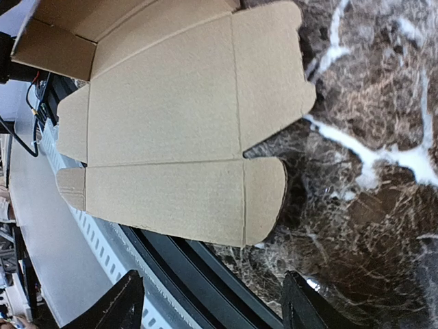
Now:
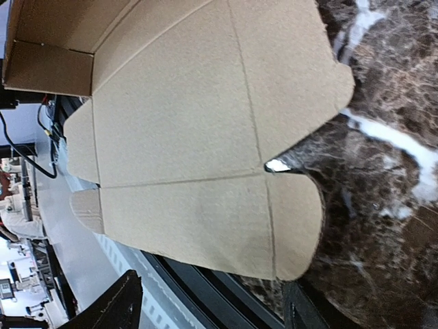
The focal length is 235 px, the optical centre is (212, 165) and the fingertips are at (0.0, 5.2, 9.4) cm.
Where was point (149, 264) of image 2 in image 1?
[128, 239]
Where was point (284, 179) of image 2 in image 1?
[258, 161]
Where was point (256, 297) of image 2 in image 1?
[227, 267]
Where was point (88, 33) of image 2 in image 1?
[97, 23]
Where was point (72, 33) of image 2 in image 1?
[83, 20]
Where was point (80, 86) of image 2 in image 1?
[80, 70]
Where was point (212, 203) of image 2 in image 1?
[196, 182]
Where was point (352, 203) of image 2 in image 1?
[309, 186]
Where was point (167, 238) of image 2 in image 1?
[151, 213]
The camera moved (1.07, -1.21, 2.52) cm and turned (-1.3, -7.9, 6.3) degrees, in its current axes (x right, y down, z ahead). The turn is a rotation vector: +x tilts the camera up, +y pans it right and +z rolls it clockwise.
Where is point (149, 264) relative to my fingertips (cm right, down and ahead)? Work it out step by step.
In image 1: (128, 239)
Lens distortion: large, but it has little effect on this depth
With the camera's turn undone = (128, 239) rotated by (1.3, 7.9, -6.3) degrees = (171, 237)
Disparity in y = 237 - 264 = -27 px
Pixels from centre = 237 - 165 = 72 px
Depth = (focal length * move down - pixels from centre * move ahead) / disparity = (235 * (-1.21) - 72 * 2.52) / (-27) = (-284.35 - 181.44) / (-27) = -465.79 / (-27) = 17.3 cm
Right of the camera ≈ -5.0 cm
Down from the camera ≈ 7.9 cm
Offset = (right, down, depth) - fingertips = (-5.0, 7.9, 17.3) - (0.0, 5.2, 9.4) = (-5.0, 2.7, 7.9) cm
Between the fingers? no
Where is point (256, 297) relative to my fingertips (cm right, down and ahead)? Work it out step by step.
In image 1: (227, 267)
Lens distortion: too large to triangulate
Estimated depth ≈ 10.8 cm
Right of the camera ≈ 2.3 cm
Down from the camera ≈ 6.9 cm
Offset = (right, down, depth) - fingertips = (2.3, 6.9, 10.8) - (0.0, 5.2, 9.4) = (2.3, 1.7, 1.4) cm
Between the fingers? no
